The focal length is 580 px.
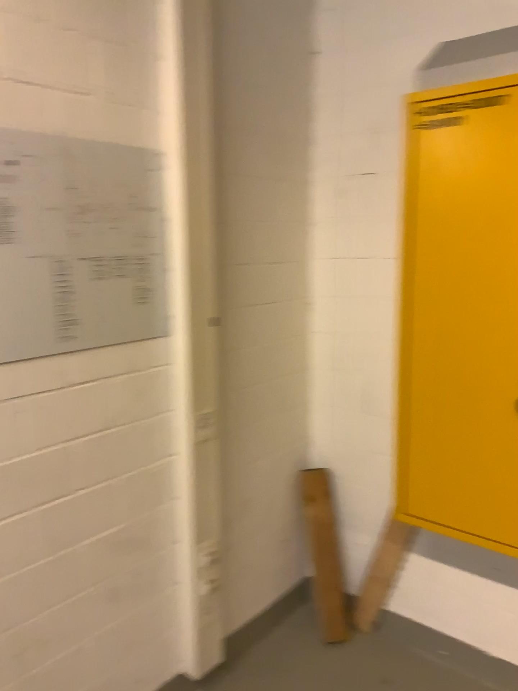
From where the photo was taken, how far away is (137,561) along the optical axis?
182cm

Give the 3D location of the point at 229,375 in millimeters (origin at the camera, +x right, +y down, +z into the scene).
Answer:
(-106, 138, 2127)

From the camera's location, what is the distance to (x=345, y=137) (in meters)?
2.08

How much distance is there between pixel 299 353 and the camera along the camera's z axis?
7.70ft

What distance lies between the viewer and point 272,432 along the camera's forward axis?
2.36 meters

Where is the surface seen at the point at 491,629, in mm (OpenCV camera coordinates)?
(811, 1011, 2000)

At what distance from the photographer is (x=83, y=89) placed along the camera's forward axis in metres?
1.51

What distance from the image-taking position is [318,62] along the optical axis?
6.91 ft

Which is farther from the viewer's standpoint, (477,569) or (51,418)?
(477,569)

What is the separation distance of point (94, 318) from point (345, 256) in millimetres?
987

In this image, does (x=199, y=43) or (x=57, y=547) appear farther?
(x=199, y=43)

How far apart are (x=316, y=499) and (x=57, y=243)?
4.76 ft

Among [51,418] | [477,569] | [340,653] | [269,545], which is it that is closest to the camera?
[51,418]

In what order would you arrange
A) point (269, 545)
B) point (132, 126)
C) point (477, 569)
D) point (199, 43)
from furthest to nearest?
point (269, 545)
point (477, 569)
point (199, 43)
point (132, 126)

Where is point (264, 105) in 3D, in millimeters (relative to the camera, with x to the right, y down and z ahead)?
(24, -861, 2131)

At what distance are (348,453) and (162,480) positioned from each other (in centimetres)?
79

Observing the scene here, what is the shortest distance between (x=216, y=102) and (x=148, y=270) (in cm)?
66

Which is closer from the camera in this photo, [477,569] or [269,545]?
[477,569]

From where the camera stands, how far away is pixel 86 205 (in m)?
1.55

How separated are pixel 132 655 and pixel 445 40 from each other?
7.12ft

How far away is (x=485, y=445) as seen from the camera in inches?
62.9

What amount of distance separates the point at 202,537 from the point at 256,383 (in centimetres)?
60

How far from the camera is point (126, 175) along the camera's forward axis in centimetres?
165
